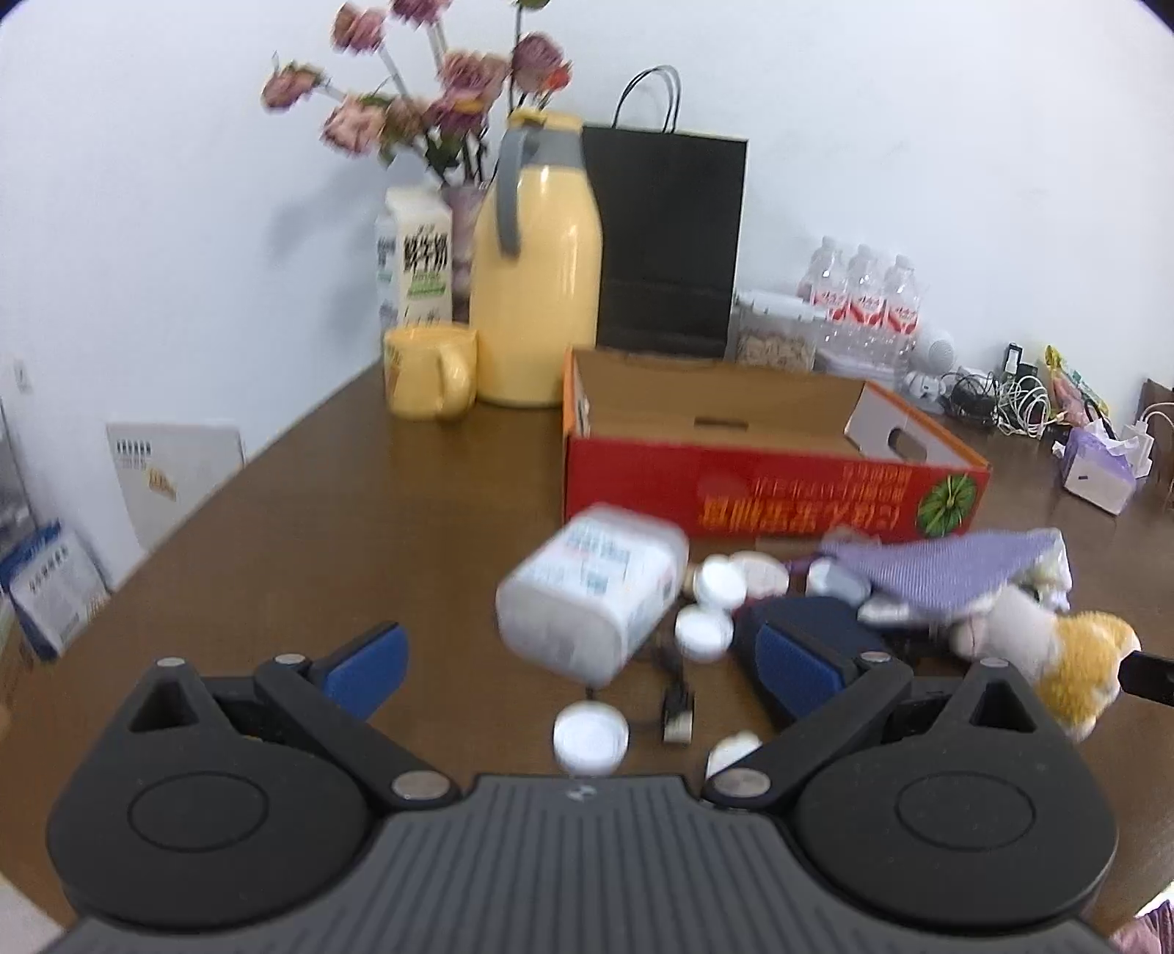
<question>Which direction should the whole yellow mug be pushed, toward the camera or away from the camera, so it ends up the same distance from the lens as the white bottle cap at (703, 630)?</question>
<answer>toward the camera</answer>
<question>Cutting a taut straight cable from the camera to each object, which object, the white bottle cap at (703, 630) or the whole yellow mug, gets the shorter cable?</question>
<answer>the white bottle cap</answer>
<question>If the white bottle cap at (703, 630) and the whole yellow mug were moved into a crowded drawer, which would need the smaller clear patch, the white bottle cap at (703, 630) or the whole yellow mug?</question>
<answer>the white bottle cap</answer>
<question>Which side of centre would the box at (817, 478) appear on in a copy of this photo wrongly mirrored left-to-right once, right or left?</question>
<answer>left</answer>
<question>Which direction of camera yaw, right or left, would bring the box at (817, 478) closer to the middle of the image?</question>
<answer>right</answer>
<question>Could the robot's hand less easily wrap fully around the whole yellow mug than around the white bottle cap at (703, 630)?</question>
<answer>yes</answer>
